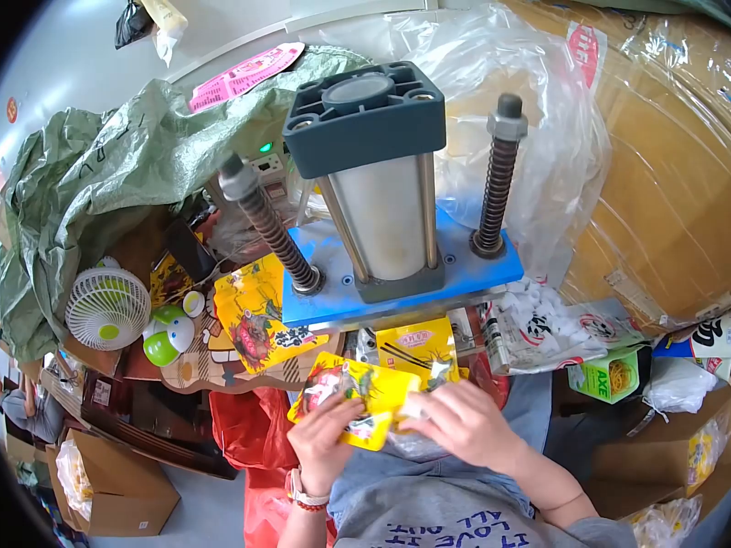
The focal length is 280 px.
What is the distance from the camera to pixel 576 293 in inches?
12.21

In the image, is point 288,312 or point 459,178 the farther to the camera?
point 288,312

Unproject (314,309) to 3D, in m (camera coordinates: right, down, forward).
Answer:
(-0.049, 0.033, 0.262)

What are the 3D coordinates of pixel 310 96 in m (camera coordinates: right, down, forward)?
(-0.034, -0.103, 0.138)

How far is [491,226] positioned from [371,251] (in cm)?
11.3

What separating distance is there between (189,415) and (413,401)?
1667 millimetres

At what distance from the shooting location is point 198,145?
29.6 centimetres

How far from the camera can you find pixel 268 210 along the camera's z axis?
191mm

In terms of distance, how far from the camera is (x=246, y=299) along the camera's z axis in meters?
0.497

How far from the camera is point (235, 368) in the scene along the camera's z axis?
50.8 cm

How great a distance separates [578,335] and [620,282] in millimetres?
193

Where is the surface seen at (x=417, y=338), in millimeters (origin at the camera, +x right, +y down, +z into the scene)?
(77, 96, 406)

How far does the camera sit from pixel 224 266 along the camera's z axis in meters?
0.650

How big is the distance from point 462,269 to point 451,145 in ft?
0.373

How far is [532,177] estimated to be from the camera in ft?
0.539

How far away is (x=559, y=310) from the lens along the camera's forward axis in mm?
394

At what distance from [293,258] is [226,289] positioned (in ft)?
1.126

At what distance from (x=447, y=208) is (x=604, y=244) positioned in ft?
0.613

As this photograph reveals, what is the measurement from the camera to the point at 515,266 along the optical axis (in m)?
0.241
